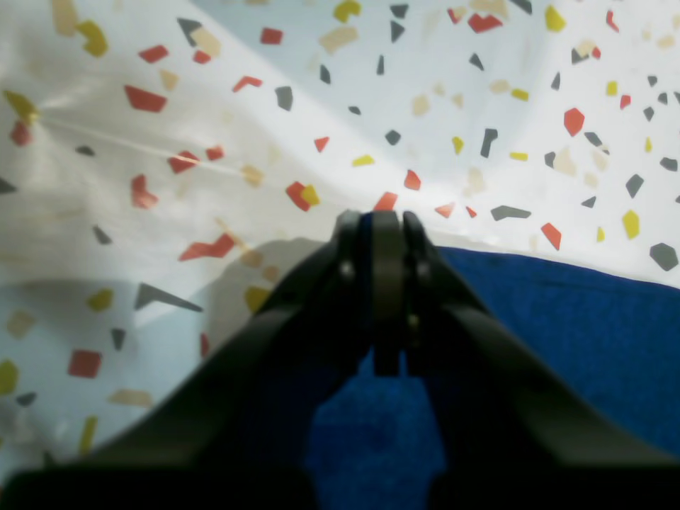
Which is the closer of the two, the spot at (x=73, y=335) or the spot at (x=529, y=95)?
The spot at (x=73, y=335).
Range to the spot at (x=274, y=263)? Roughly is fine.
Approximately 16cm.
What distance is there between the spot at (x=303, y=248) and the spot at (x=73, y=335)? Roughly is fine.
Approximately 9cm.
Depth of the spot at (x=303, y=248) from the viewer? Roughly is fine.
Approximately 16cm.
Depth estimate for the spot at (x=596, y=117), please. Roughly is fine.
Approximately 18cm.
